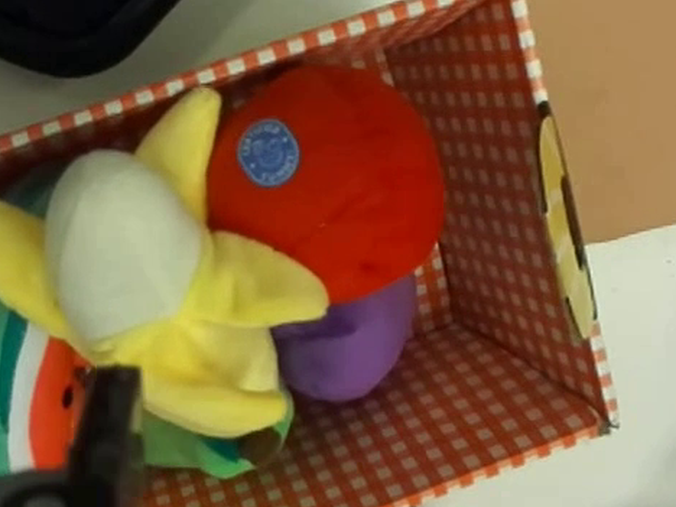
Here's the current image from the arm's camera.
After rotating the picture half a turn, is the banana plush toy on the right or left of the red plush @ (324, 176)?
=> right
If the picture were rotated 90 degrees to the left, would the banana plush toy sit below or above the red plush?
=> below
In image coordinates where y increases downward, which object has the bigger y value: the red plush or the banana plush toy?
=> the banana plush toy
